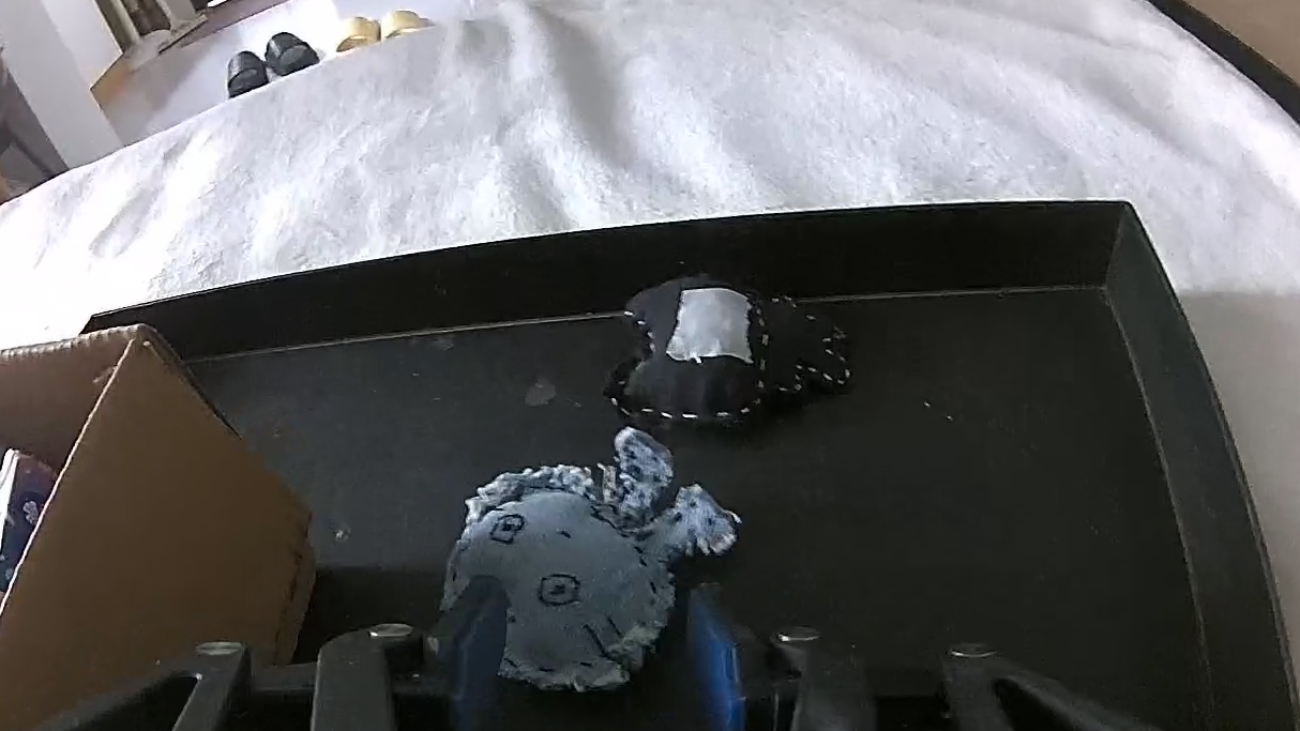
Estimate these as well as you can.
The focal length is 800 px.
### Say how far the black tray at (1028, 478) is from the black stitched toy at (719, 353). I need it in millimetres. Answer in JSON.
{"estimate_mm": 88}

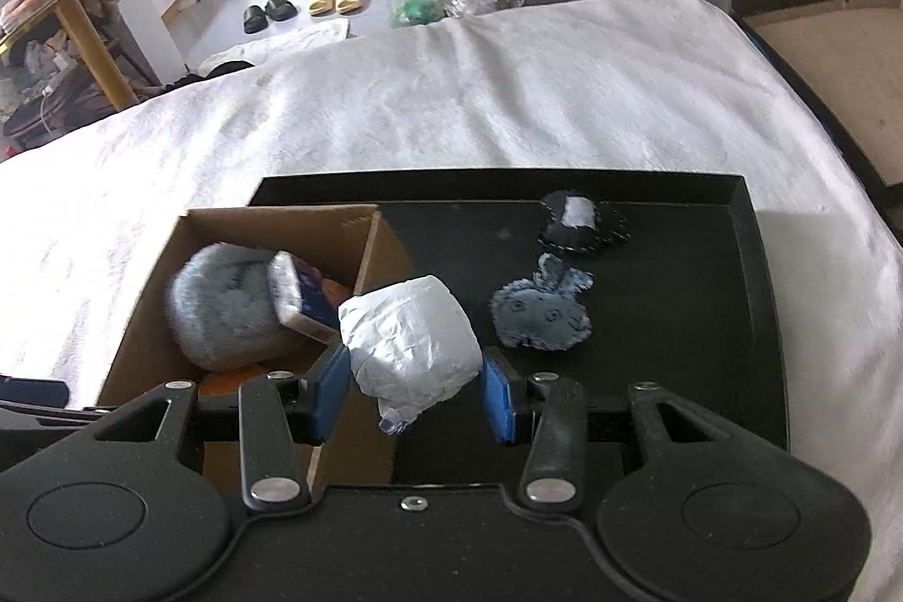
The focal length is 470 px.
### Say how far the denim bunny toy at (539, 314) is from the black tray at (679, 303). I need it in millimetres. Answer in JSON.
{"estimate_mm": 97}

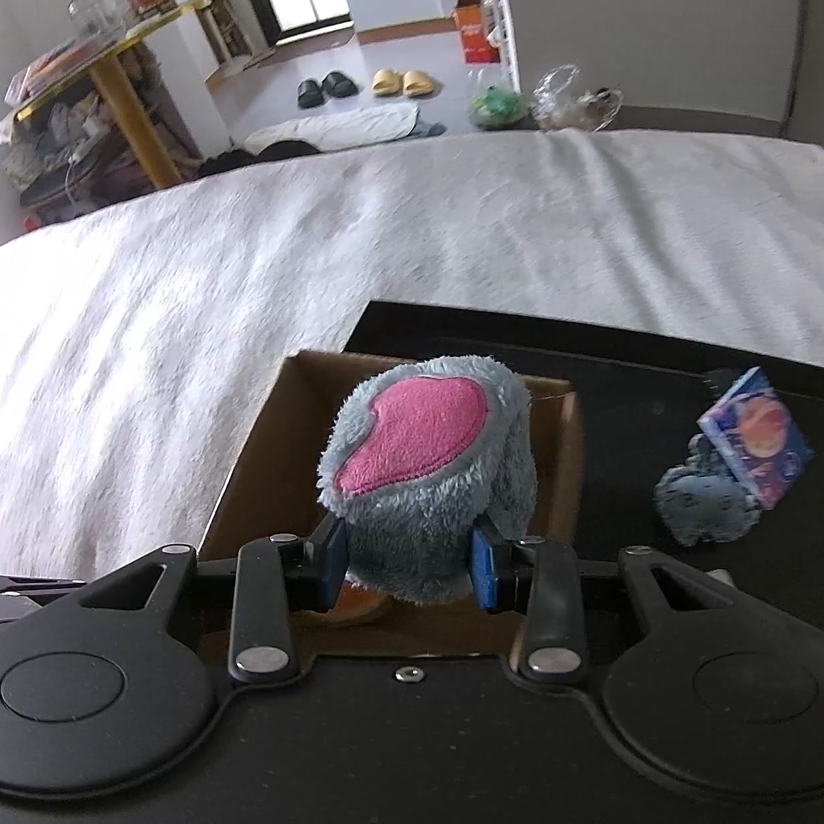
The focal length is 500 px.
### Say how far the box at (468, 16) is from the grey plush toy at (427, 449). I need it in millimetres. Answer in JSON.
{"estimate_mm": 2022}

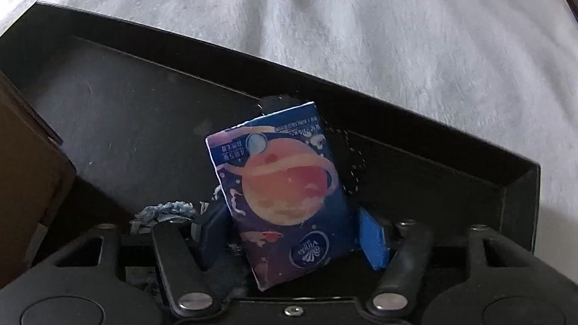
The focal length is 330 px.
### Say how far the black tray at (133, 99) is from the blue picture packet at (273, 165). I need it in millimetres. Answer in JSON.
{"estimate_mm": 124}

